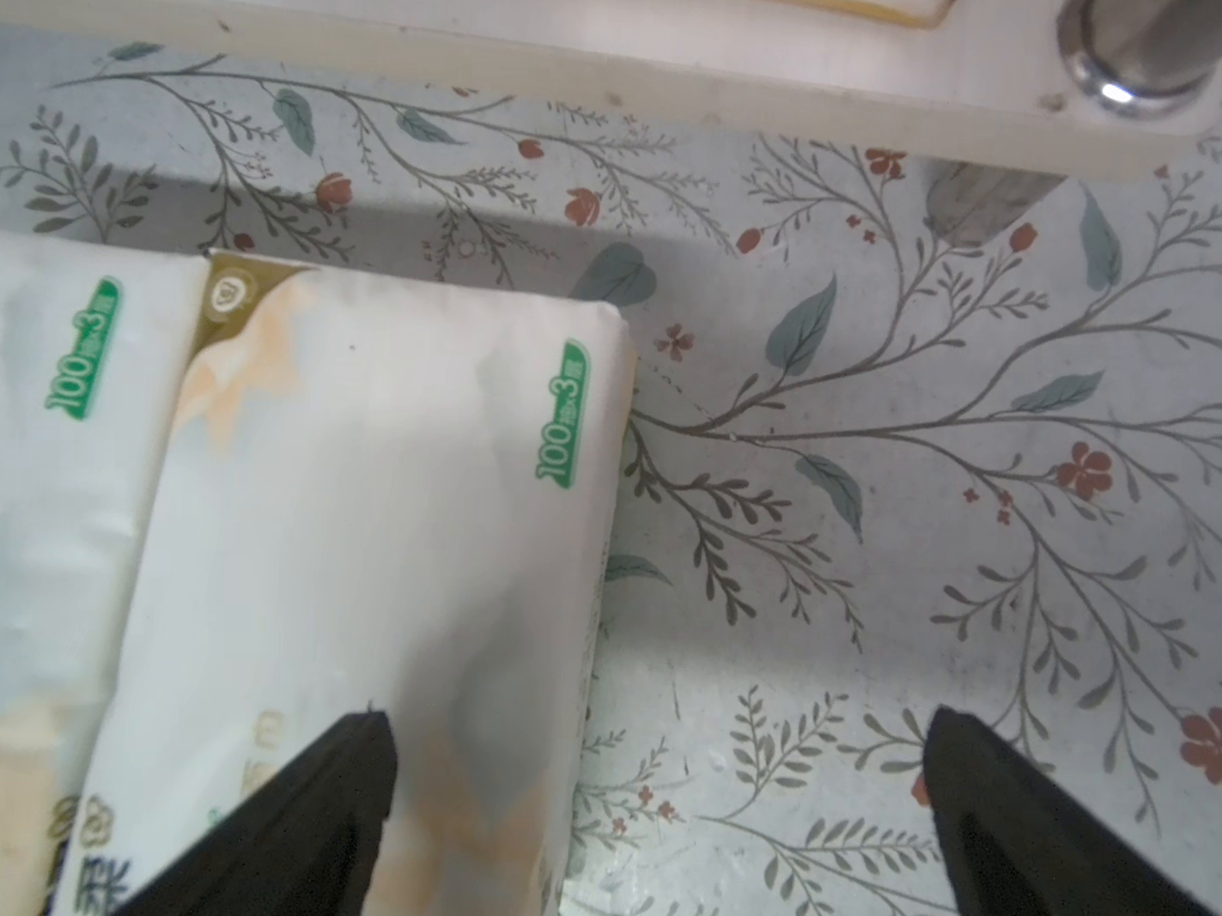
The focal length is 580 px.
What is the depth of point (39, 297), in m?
0.120
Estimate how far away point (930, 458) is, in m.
0.172
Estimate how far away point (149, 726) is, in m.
0.105
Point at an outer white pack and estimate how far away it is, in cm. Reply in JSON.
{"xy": [375, 552], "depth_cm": 10.9}
